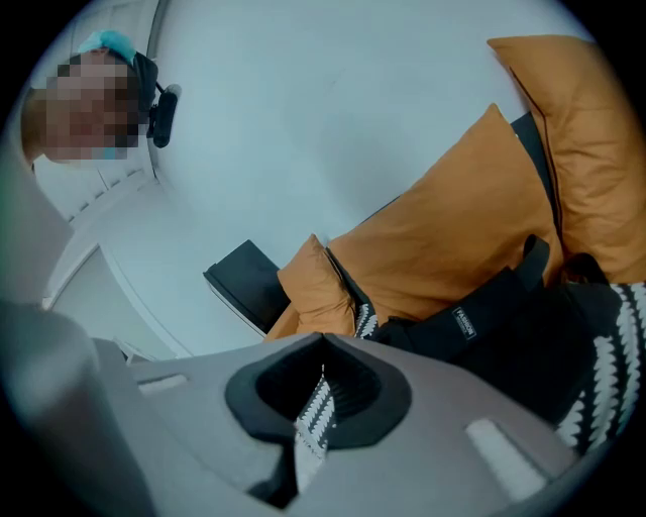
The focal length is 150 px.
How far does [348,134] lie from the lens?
0.37 m

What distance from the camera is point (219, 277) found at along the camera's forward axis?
841 mm

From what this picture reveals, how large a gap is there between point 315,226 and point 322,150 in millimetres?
311

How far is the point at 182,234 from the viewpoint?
1342mm

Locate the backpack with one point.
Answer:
(524,339)

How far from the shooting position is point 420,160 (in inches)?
12.66

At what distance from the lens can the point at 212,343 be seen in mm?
1227

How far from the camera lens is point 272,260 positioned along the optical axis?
3.496 feet

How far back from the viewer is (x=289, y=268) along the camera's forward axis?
0.75m

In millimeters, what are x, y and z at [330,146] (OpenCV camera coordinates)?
(21, -348, 414)

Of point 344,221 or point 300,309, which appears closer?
point 344,221

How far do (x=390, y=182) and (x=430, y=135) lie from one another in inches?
6.62

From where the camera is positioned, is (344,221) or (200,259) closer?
(344,221)

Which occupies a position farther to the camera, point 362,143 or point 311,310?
point 311,310

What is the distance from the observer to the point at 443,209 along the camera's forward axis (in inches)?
8.43

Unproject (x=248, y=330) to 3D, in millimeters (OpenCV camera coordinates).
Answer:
(-741, 712, 1340)

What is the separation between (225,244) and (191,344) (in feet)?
3.56

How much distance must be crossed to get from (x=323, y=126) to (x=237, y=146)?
45.7cm
